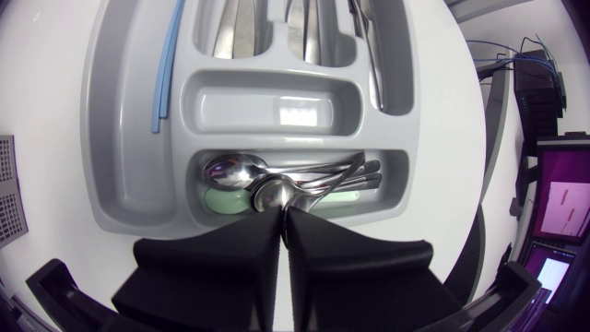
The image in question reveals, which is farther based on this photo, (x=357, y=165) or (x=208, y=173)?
(x=357, y=165)

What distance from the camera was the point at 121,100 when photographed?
0.14 metres

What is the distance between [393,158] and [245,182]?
0.460ft

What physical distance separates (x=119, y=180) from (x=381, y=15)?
31.1 cm

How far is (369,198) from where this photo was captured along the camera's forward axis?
7.77 inches

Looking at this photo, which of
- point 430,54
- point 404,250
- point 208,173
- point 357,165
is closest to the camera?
point 404,250

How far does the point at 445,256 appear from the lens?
0.27m

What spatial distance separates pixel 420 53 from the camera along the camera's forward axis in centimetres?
21.9

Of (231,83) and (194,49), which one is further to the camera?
(231,83)

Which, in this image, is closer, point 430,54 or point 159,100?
point 159,100

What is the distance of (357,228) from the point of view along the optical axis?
0.20 metres

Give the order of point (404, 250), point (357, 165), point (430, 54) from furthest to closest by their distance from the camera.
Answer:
1. point (430, 54)
2. point (357, 165)
3. point (404, 250)

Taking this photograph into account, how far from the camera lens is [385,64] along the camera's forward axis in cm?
18.5

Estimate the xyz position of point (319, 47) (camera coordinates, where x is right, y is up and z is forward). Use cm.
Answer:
(3.1, 10.2, 17.8)

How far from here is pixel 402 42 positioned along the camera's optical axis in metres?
0.16

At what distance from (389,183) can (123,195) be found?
0.26m

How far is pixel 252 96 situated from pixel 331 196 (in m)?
0.11

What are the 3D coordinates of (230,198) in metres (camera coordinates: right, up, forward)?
(-0.044, -0.034, 0.157)

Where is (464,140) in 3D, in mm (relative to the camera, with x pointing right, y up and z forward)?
(292, 24, 253)

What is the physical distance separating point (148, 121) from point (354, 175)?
192 mm

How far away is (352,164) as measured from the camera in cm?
18.9

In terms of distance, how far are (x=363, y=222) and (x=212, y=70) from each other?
170mm

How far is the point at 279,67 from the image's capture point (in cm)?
12.9
